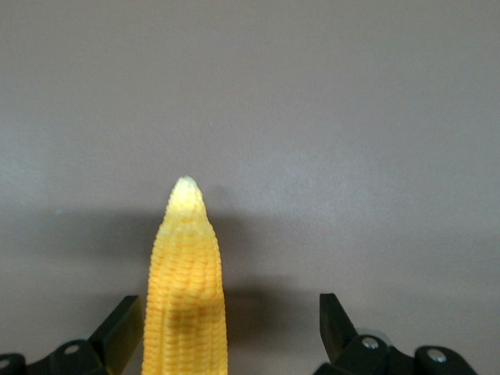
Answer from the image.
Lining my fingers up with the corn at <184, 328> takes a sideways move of 2.3 centimetres left.
